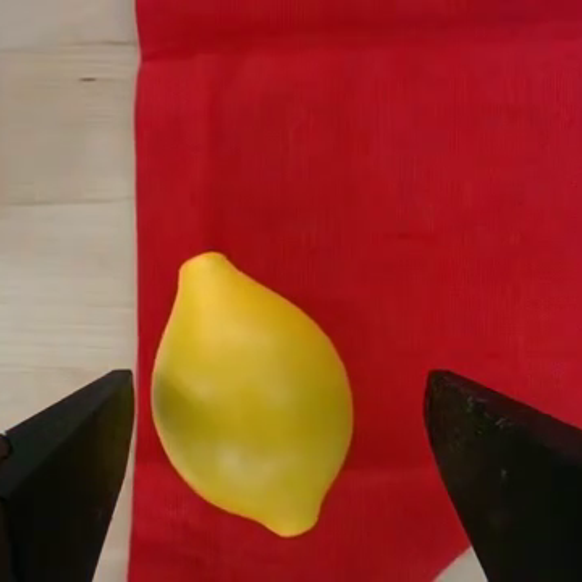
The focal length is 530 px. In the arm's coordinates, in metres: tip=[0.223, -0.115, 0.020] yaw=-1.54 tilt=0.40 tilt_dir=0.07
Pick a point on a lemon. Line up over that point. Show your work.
Lemon: pixel (251, 396)
Going straight down, the gripper lands at: (268, 387)
Gap right in the image ≈ -0.004 m
Gap up in the image ≈ -0.001 m
Image right, in the arm's axes = (cos(yaw), sin(yaw)) = (cos(-1.54), sin(-1.54)) = (0.031, -1.000)
Image up, in the arm's axes = (-sin(yaw), cos(yaw)) = (1.000, 0.031)
Move = gap right × image right + gap up × image up = -0.004 × (0.031, -1.000) + (-0.001) × (1.000, 0.031) = (-0.001, 0.004) m
Target = tip + move = (0.223, -0.115) + (-0.001, 0.004) = (0.222, -0.111) m
Distance to move = √((-0.001)² + 0.004²) = 0.004 m
Lined up to begin with (within 0.02 m)? 0.004 < 0.02, so yes
